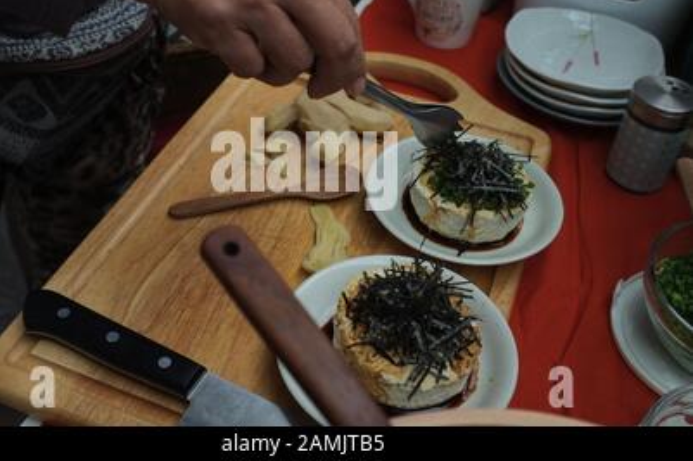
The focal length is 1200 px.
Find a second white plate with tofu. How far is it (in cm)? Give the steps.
Pixel: (412, 235)
Opposite edges: (367, 190), (557, 233)
Size in pixels = sqrt((557 - 367)^2 + (233 - 190)^2) = 195 px
Physical size ≈ 14.7 cm
Depth = focal length * physical size / size in pixels = 1200 * 14.7 / 195 = 90.5 cm
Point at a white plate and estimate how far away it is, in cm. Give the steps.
Pixel: (481, 306)
Opposite edges: (296, 296), (517, 363)
Size in pixels = sqrt((517 - 296)^2 + (363 - 296)^2) = 231 px
Physical size ≈ 15.4 cm
Depth = focal length * physical size / size in pixels = 1200 * 15.4 / 231 = 80.0 cm
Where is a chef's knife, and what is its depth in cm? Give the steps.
Pixel: (151, 363)
Opposite edges: (26, 301), (289, 425)
Size in pixels = sqrt((289 - 26)^2 + (425 - 301)^2) = 291 px
Physical size ≈ 18.5 cm
Depth = focal length * physical size / size in pixels = 1200 * 18.5 / 291 = 76.3 cm
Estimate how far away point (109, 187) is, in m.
1.055
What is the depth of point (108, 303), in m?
0.832
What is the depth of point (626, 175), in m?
0.956
